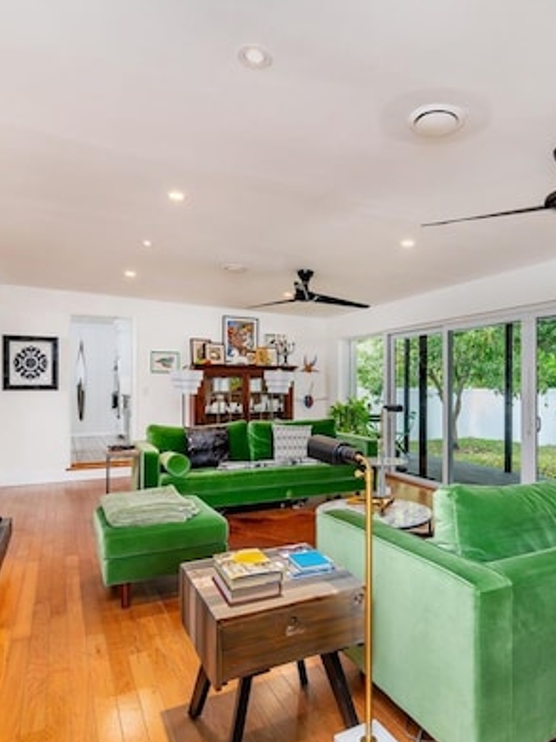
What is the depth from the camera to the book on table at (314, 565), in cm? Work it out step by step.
Edge pixels: (288, 565), (332, 560)
Actual size parallel to the image plane ≈ 16.6 cm
Apparent size = √((332 - 288)² + (565 - 560)²) = 44 px
Focal length ≈ 510 px
Depth = focal length × actual size / apparent size = 510 × 16.6 / 44 = 192.4 cm
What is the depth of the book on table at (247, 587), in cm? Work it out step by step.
Edge pixels: (213, 582), (282, 586)
Actual size parallel to the image plane ≈ 21.9 cm
Apparent size = √((282 - 213)² + (586 - 582)²) = 69 px
Depth = focal length × actual size / apparent size = 510 × 21.9 / 69 = 161.9 cm
